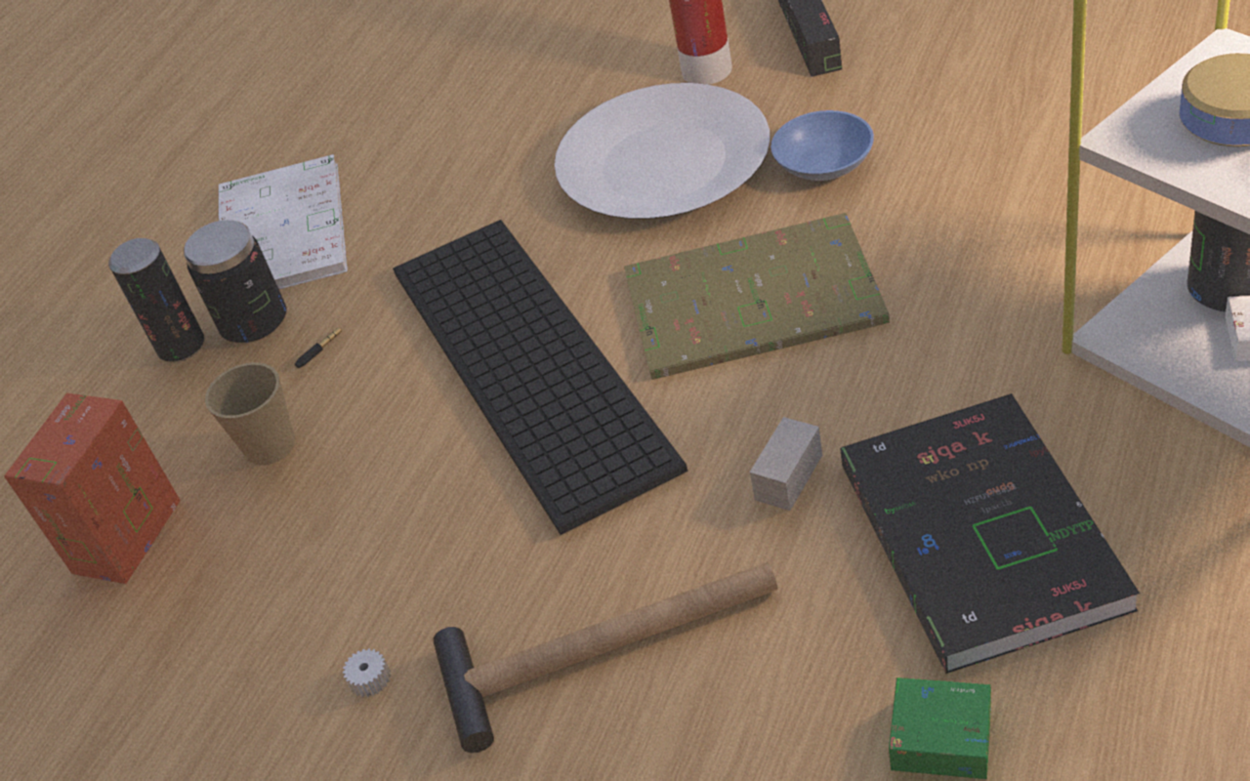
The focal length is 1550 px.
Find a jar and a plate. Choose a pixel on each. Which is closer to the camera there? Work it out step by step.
Jar: at (234, 281), depth ~ 158.0 cm
Plate: at (662, 150), depth ~ 174.3 cm
Compare the depths: 158.0 < 174.3
Closer to the camera: jar
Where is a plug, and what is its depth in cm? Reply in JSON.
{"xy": [315, 349], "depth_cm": 160.3}
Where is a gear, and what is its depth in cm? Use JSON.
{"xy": [366, 673], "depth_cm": 129.0}
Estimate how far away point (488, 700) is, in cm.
127.2
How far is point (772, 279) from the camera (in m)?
1.550
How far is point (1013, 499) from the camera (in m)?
1.291
